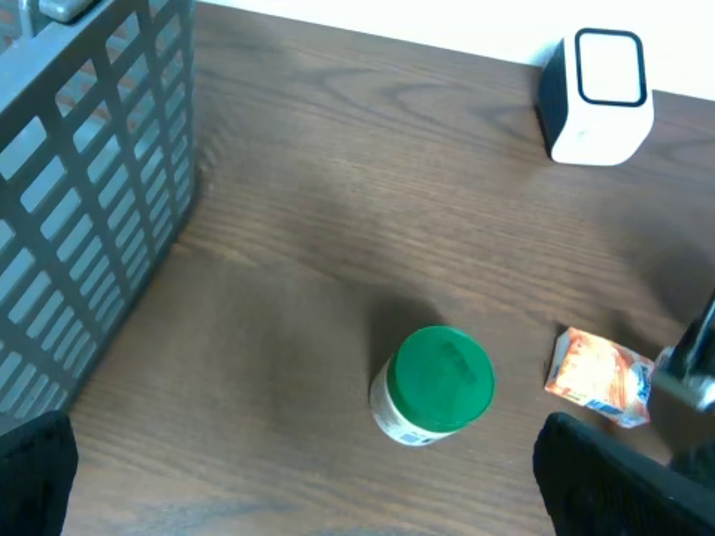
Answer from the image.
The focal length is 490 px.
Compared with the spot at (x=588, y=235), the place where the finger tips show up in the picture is lower.
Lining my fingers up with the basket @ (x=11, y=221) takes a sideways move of 0.115 metres left.
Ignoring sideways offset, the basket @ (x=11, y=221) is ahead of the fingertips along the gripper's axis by 0.110 metres.
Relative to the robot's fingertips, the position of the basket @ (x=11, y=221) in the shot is higher.
